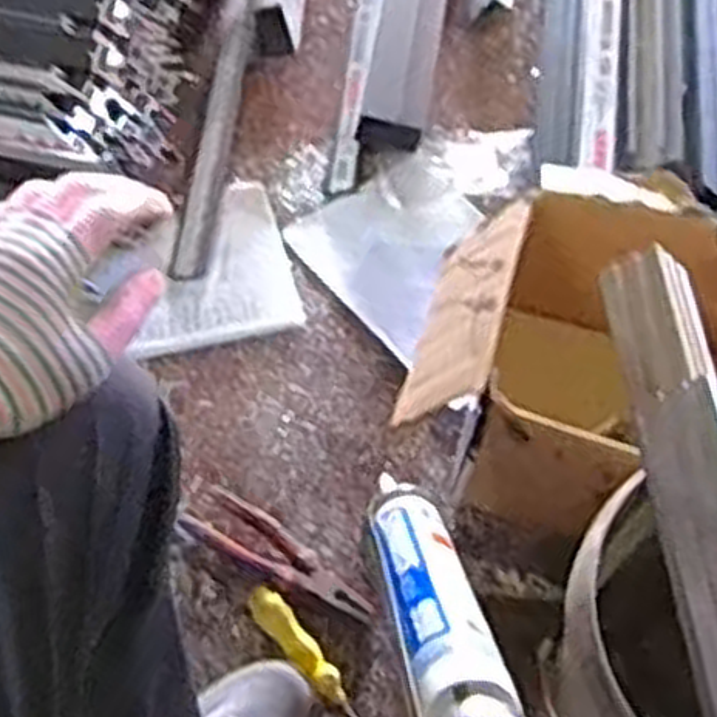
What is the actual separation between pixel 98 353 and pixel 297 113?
0.902m

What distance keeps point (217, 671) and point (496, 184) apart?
0.654m

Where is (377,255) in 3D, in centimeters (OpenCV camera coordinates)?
(2.0, -11.4, 131.7)

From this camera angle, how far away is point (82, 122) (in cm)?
116.1

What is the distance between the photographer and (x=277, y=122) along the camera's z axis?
4.617ft

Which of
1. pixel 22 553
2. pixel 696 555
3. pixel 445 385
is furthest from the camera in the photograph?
pixel 445 385

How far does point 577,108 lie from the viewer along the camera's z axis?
1.358 metres

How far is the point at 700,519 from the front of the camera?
2.540ft

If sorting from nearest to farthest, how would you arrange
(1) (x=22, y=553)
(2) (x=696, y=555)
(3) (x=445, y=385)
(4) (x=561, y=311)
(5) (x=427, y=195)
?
(1) (x=22, y=553) < (2) (x=696, y=555) < (3) (x=445, y=385) < (4) (x=561, y=311) < (5) (x=427, y=195)

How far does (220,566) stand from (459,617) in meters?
0.534

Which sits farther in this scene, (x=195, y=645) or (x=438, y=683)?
(x=195, y=645)

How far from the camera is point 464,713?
51.8 centimetres

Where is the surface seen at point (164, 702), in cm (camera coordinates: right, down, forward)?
(-13.6, 24.1, 79.2)

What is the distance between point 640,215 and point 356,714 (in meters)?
0.545

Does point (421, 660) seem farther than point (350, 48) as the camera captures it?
No

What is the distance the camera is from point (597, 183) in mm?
1178

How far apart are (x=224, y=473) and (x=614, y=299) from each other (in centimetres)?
44.7

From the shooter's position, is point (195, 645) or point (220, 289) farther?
point (220, 289)

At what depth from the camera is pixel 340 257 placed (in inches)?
51.73

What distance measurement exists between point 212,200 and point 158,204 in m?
0.750

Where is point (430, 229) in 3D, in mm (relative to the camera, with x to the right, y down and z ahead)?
(80, -145, 1338)

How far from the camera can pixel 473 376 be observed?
1.015 m

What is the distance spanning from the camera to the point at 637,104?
1.399 meters
